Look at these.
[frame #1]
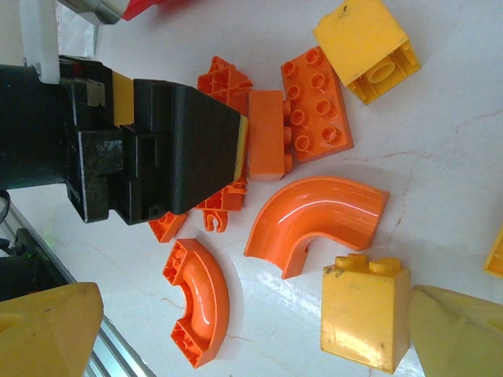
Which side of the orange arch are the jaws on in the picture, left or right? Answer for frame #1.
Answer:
Left.
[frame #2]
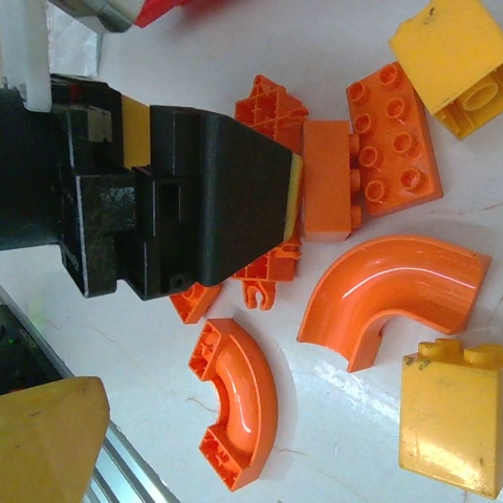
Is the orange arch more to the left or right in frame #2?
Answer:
Right.
